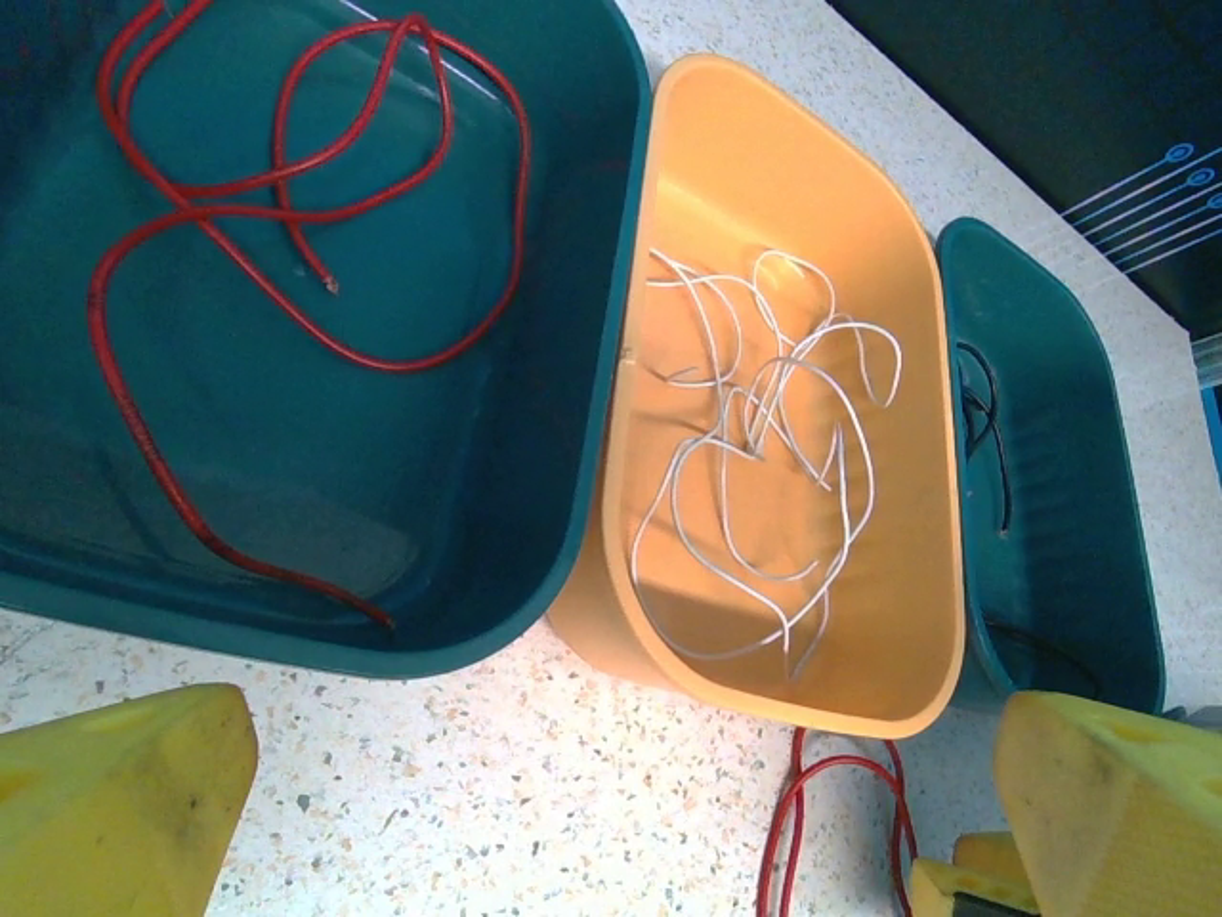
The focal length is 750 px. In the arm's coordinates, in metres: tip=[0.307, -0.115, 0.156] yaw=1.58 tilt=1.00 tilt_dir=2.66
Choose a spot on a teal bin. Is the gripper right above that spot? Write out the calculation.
Teal bin: at (430, 491)
Where the gripper would land: (315, 732)
Offset right in the image ≈ 0.024 m
Offset up in the image ≈ 0.073 m
Image right, in the arm's axes = (cos(yaw), sin(yaw)) = (cos(1.58), sin(1.58)) = (-0.009, 1.000)
Image up, in the arm's axes = (-sin(yaw), cos(yaw)) = (-1.000, -0.009)
Move = offset right * image right + offset up * image up = 0.024 * (-0.009, 1.000) + 0.073 * (-1.000, -0.009) = (-0.073, 0.023) m
Goal = tip + move = (0.307, -0.115) + (-0.073, 0.023) = (0.234, -0.092) m
Distance to move = sqrt((-0.073)^2 + 0.023^2) = 0.077 m
Lined up (within 0.02 m)? 0.077 >= 0.02, so no
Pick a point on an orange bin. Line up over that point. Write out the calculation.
Orange bin: at (749, 176)
Where the gripper would land: (315, 732)
Offset right in the image ≈ 0.143 m
Offset up in the image ≈ 0.237 m
Image right, in the arm's axes = (cos(yaw), sin(yaw)) = (cos(1.58), sin(1.58)) = (-0.009, 1.000)
Image up, in the arm's axes = (-sin(yaw), cos(yaw)) = (-1.000, -0.009)
Move = offset right * image right + offset up * image up = 0.143 * (-0.009, 1.000) + 0.237 * (-1.000, -0.009) = (-0.238, 0.141) m
Goal = tip + move = (0.307, -0.115) + (-0.238, 0.141) = (0.069, 0.026) m
Distance to move = sqrt((-0.238)^2 + 0.141^2) = 0.277 m
Lined up to begin with (within 0.02 m)? 0.277 >= 0.02, so no
